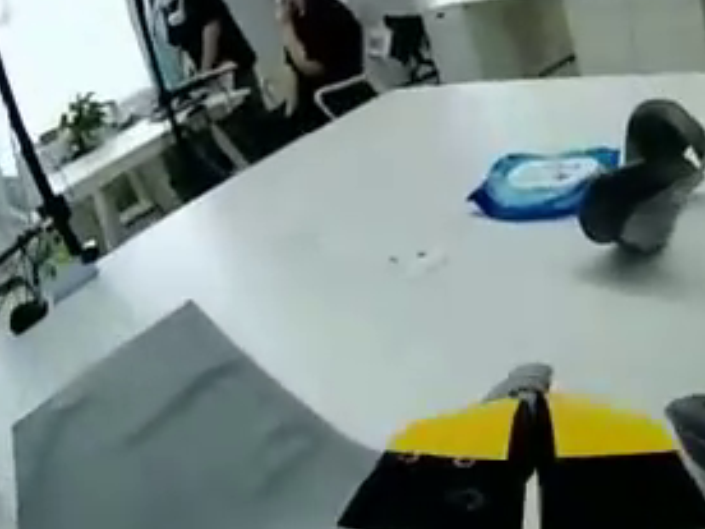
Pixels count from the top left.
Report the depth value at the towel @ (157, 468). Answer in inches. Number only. 18.1
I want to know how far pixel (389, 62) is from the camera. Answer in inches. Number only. 146.5
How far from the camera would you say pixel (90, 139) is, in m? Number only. 3.213
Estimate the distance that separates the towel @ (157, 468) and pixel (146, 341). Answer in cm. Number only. 25.2
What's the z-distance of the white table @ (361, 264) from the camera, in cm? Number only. 64.0
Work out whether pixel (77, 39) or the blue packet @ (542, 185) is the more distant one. pixel (77, 39)
